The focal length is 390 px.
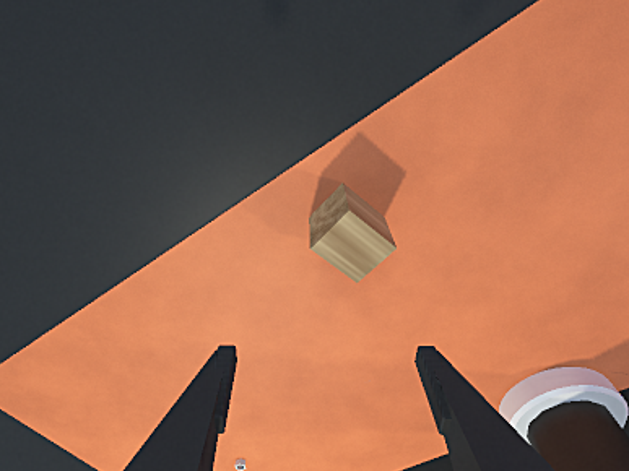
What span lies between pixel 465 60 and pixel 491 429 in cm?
17.3

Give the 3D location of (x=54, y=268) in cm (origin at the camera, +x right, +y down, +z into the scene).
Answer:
(-18.0, 2.3, 26.4)

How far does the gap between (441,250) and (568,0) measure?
0.15 m

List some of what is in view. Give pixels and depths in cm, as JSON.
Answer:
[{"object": "block", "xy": [350, 234], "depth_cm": 21.3}]

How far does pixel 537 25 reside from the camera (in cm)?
19.9

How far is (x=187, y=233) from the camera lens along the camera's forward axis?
9.97 inches

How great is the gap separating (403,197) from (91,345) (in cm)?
25.7

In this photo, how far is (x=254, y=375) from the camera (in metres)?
0.32

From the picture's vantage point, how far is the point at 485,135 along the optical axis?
0.23 meters

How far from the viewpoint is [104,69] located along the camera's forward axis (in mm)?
202

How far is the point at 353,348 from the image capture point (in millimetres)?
307

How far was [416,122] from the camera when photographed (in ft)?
0.72

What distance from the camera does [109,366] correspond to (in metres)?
0.31

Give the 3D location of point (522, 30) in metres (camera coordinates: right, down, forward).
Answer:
(0.103, -0.102, 0.199)

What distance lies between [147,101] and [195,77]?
0.103 ft
